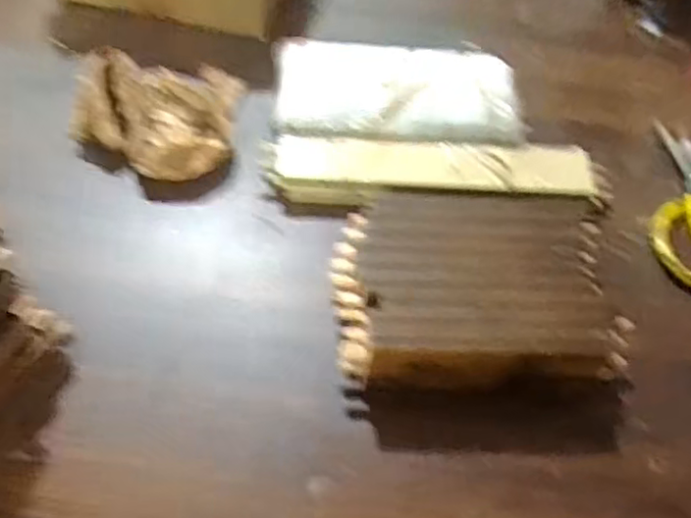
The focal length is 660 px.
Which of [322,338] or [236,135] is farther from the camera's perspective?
[236,135]

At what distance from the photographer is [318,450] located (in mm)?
473

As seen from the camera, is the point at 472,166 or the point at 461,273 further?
the point at 472,166

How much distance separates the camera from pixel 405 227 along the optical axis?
0.546m

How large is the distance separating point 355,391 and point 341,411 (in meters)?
0.020

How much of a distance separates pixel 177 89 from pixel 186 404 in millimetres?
303

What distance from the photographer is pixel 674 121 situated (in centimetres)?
70.4

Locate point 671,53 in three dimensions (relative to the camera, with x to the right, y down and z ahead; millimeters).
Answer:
(374, -236, 759)

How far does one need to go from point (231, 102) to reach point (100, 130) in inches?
4.88

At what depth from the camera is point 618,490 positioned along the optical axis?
0.475 m

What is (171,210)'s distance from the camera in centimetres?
59.0

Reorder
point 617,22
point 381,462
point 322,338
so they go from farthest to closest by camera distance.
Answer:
point 617,22, point 322,338, point 381,462

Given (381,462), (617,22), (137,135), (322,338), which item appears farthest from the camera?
(617,22)

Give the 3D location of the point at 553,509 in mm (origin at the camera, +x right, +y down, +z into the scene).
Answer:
(145, 175, 462)

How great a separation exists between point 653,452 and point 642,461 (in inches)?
0.62

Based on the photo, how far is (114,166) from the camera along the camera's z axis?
59.9 cm

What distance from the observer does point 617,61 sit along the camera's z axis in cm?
76.7

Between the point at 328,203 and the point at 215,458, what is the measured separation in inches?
9.55

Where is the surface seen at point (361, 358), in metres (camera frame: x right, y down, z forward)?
(0.011, 0.072, 0.471)

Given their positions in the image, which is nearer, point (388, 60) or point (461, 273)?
point (461, 273)

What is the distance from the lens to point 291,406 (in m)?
0.490

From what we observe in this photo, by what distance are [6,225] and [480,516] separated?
0.448m

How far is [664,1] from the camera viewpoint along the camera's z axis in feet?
2.562
